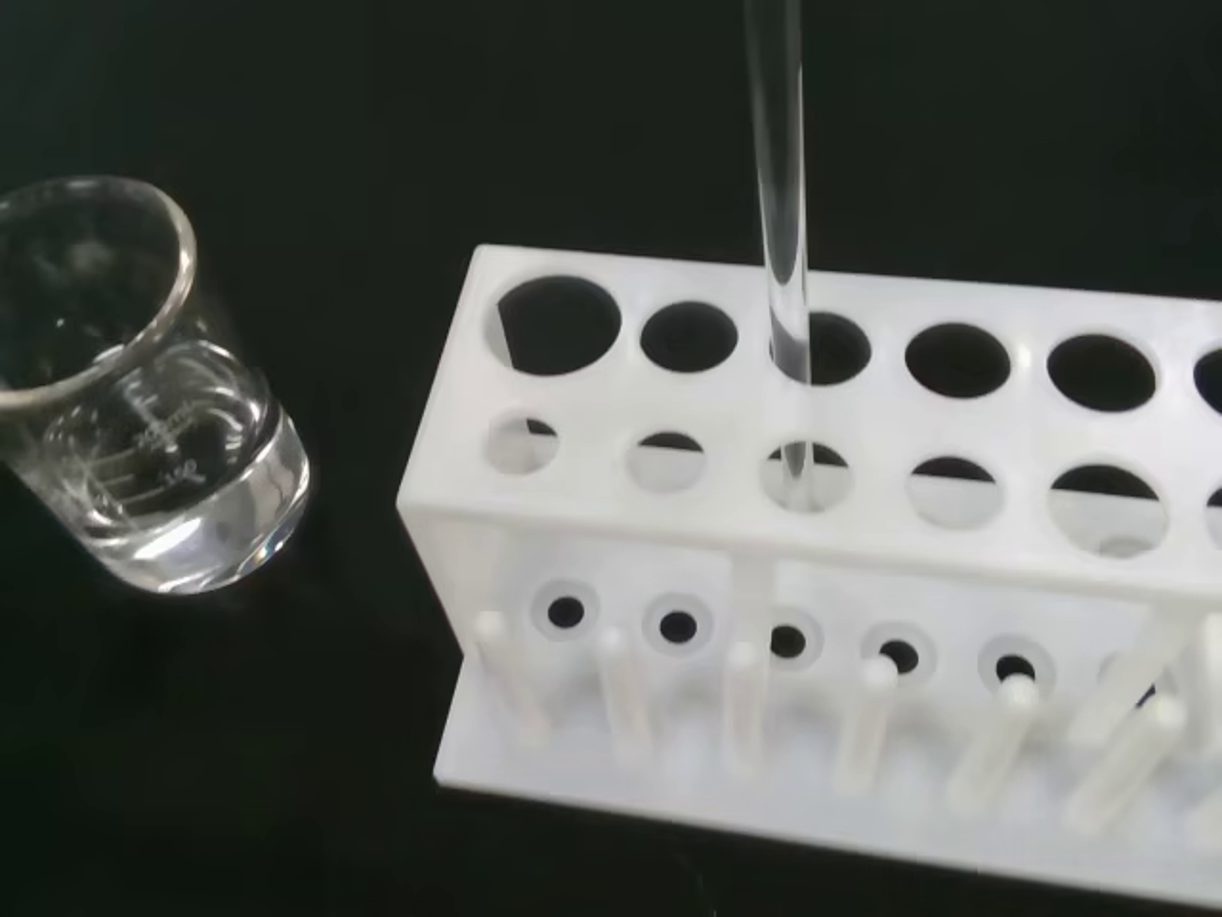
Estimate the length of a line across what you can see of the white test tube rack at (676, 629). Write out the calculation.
True span ≈ 13.2 cm
Edges: (799, 841), (842, 276)
Apparent span = √((842 - 799)² + (841 - 276)²) = 567 px
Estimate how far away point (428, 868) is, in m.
0.28
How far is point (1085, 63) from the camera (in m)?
0.42
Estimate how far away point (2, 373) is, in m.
0.29
